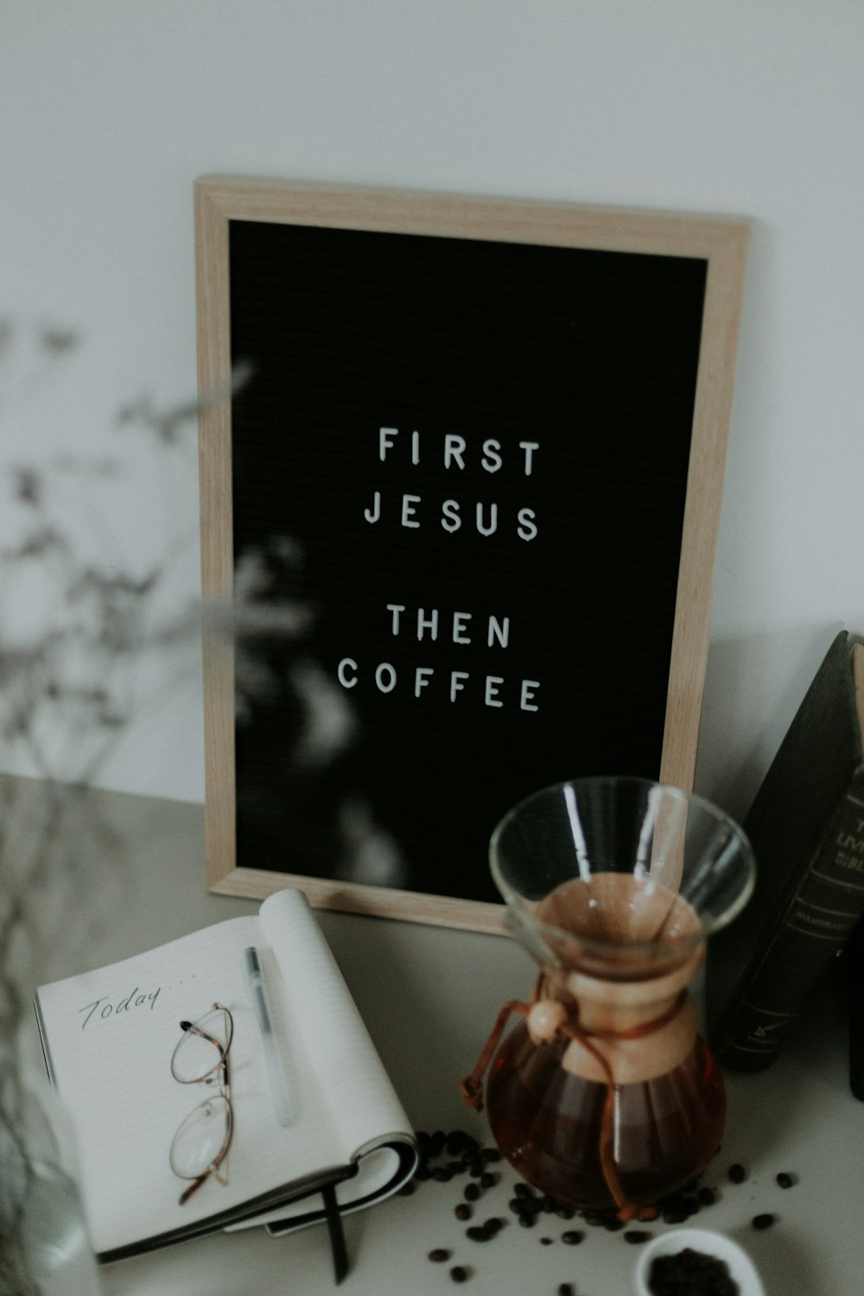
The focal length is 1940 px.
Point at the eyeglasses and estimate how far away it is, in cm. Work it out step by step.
Pixel: (215, 1109)
Endpoints: (187, 1200), (215, 1003)
Span in pixels = sqrt((215 - 187)**2 + (1200 - 1003)**2) = 199 px
Actual span ~ 9.7 cm
Depth = focal length * actual span / span in pixels = 1940 * 9.7 / 199 = 94.6 cm
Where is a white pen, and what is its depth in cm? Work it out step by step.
Pixel: (267, 1036)
Endpoints: (249, 946), (287, 1124)
Span in pixels = sqrt((287 - 249)**2 + (1124 - 946)**2) = 182 px
Actual span ~ 9.1 cm
Depth = focal length * actual span / span in pixels = 1940 * 9.1 / 182 = 97.0 cm
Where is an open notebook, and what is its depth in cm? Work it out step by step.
Pixel: (152, 1106)
Endpoints: (48, 1070), (398, 1101)
Span in pixels = sqrt((398 - 48)**2 + (1101 - 1070)**2) = 351 px
Actual span ~ 17.3 cm
Depth = focal length * actual span / span in pixels = 1940 * 17.3 / 351 = 95.6 cm
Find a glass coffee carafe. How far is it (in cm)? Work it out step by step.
Pixel: (610, 992)
Endpoints: (594, 1210), (622, 778)
Span in pixels = sqrt((622 - 594)**2 + (1210 - 778)**2) = 433 px
Actual span ~ 20.2 cm
Depth = focal length * actual span / span in pixels = 1940 * 20.2 / 433 = 90.5 cm
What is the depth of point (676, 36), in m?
0.936
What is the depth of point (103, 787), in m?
1.225
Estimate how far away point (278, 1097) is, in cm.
94.1
